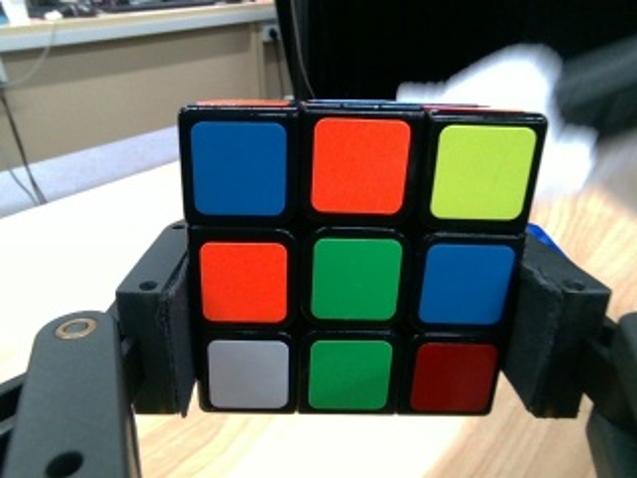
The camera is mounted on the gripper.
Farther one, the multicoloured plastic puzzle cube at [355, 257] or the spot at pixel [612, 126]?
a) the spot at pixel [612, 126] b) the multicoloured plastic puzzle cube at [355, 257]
a) the spot at pixel [612, 126]
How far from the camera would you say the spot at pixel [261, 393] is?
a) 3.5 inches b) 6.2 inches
a) 3.5 inches
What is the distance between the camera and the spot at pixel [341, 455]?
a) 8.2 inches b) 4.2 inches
a) 8.2 inches
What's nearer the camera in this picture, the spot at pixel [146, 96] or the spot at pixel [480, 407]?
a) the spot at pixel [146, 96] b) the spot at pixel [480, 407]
b) the spot at pixel [480, 407]
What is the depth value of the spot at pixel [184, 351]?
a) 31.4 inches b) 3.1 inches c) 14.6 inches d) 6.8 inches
b) 3.1 inches
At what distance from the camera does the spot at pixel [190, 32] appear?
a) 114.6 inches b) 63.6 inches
b) 63.6 inches
